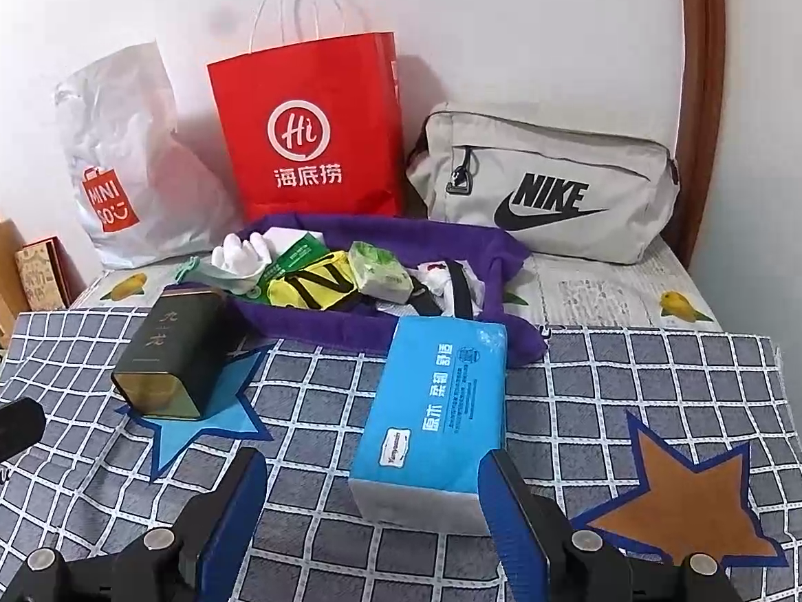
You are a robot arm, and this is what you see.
Query: Assuming they are the same real size, which would fill less of this camera's frame, the blue tissue pack or the purple cloth tote?
Result: the purple cloth tote
Query: Turn the image upside down: which of the blue tissue pack or the small green tissue packet near 381,275 would now appear higher?
Result: the blue tissue pack
